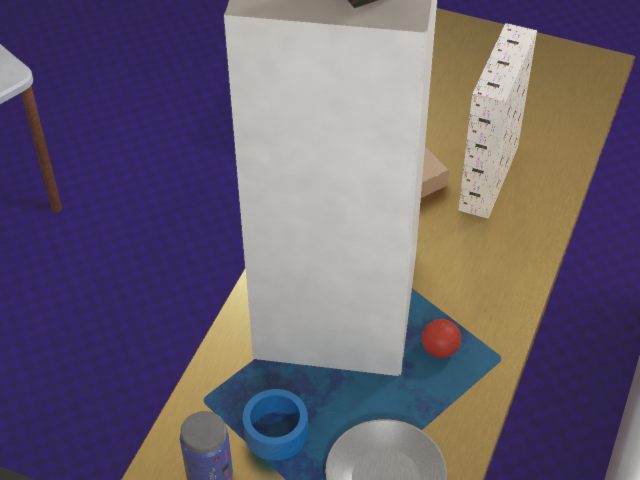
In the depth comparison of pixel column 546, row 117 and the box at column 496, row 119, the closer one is the box at column 496, row 119.
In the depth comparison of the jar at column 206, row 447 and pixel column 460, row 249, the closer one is the jar at column 206, row 447.
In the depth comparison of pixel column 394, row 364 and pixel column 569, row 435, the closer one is pixel column 394, row 364.
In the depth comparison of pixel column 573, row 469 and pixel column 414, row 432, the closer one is pixel column 414, row 432.
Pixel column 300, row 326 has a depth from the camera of 1.85m.
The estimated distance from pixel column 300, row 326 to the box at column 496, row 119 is 0.48m.
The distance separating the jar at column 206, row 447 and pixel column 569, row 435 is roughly 1.24m.
